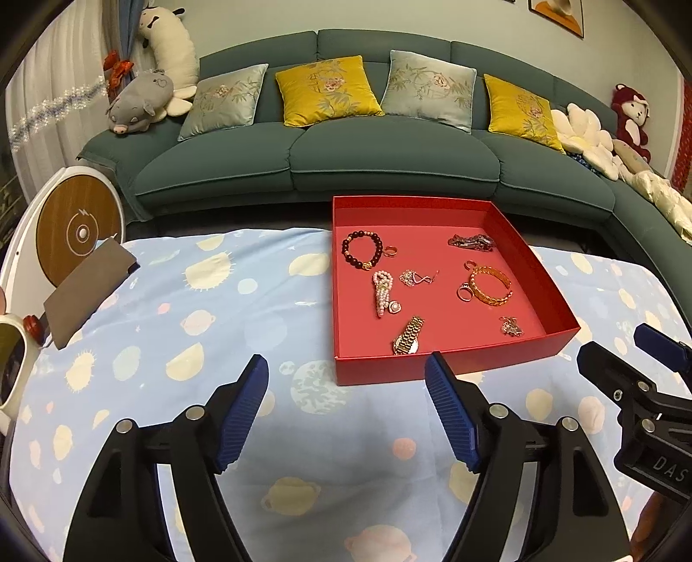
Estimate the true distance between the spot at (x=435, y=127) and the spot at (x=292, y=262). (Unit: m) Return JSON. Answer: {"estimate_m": 0.908}
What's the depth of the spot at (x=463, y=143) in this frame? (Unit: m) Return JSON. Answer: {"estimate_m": 0.776}
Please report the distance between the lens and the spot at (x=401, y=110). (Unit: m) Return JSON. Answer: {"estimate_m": 0.968}
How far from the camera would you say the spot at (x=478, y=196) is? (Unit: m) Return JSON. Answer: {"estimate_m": 0.825}
